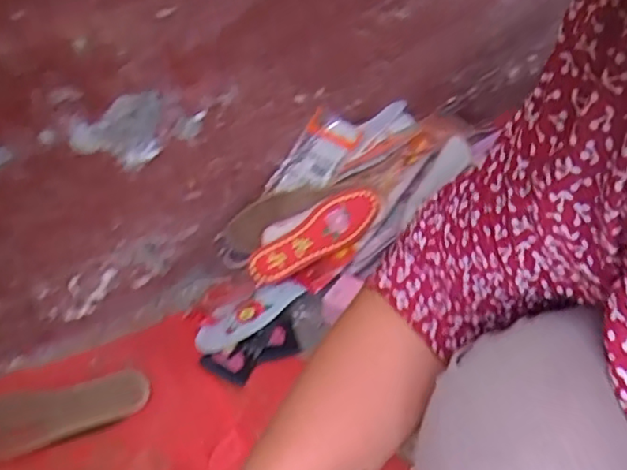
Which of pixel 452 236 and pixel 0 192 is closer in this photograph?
pixel 452 236

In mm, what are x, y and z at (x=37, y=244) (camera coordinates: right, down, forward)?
(-347, 12, 783)

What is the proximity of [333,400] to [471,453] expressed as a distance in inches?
4.51

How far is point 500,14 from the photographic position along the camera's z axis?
1.085 m

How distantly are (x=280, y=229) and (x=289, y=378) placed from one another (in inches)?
8.44

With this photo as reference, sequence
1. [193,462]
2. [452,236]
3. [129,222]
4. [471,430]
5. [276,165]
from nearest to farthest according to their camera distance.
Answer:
[471,430] < [452,236] < [193,462] < [129,222] < [276,165]

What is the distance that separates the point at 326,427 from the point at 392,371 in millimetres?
54

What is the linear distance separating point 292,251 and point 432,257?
51.0 centimetres

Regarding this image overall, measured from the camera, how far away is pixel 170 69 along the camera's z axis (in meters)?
0.760

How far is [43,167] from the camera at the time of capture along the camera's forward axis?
2.397 ft

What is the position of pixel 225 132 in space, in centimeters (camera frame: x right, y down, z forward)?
(-12.2, -14.3, 86.5)

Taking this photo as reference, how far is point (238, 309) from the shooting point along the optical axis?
0.894 m

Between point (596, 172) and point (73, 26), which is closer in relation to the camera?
point (596, 172)

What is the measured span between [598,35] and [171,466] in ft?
2.209

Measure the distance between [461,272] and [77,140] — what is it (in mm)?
532

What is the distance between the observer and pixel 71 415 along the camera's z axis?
78.3cm

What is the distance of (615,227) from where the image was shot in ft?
0.815

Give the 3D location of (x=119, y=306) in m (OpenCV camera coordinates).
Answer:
(-0.284, 0.105, 0.912)

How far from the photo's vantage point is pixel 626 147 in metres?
0.231

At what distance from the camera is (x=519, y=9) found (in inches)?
43.73

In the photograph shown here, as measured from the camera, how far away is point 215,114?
0.837 m

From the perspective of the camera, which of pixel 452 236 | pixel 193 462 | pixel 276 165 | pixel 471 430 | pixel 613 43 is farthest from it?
pixel 276 165

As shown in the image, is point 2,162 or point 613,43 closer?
point 613,43
